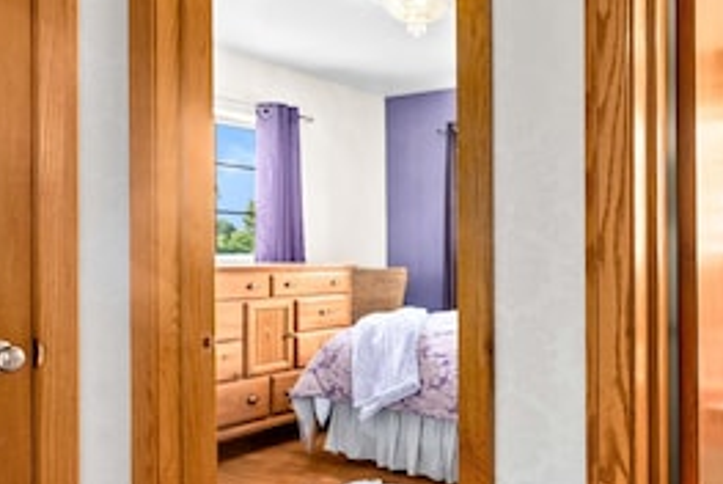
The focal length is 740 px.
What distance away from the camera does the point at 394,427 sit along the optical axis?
12.1 feet

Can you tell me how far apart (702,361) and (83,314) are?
118 cm

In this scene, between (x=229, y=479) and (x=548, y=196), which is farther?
(x=229, y=479)

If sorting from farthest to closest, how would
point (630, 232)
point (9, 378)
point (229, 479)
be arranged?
point (229, 479) > point (9, 378) > point (630, 232)

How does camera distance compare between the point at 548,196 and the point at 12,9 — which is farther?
the point at 12,9

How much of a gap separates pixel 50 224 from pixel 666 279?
3.76 ft

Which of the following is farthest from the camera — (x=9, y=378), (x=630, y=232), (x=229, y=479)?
(x=229, y=479)

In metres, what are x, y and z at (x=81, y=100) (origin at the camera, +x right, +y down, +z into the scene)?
(-0.51, -0.27, 1.61)

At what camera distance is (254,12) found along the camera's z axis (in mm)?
4335

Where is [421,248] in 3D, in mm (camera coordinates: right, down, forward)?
(547, 59, 6054)

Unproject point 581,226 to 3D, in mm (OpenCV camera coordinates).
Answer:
(318, -22, 1011)

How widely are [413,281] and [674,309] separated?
4.94 meters

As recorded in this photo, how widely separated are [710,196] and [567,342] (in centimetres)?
37

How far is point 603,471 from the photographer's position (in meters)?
0.98

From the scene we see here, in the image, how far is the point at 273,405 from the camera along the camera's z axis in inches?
175

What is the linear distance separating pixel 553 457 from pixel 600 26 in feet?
2.04

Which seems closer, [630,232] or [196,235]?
[630,232]

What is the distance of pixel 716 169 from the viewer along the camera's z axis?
116 cm

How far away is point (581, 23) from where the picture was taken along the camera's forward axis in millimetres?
1011

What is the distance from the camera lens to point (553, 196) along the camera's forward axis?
3.41 ft

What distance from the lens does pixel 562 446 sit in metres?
1.03

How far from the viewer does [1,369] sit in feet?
4.97

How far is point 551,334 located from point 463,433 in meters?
0.22
